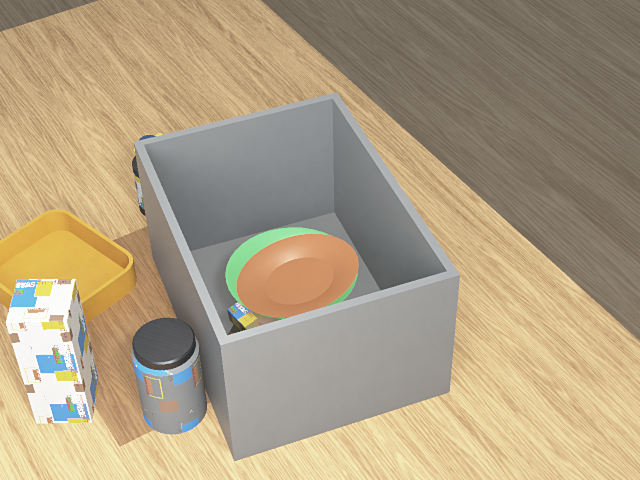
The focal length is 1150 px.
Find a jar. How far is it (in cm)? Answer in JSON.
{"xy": [169, 375], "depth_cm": 140.2}
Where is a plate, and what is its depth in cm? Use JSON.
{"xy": [297, 275], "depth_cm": 155.6}
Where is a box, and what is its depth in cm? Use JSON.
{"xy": [53, 350], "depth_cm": 140.6}
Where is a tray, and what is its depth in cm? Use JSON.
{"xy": [67, 257], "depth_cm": 172.8}
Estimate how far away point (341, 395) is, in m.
1.447
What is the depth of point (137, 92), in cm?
203.8
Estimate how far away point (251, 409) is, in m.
1.399
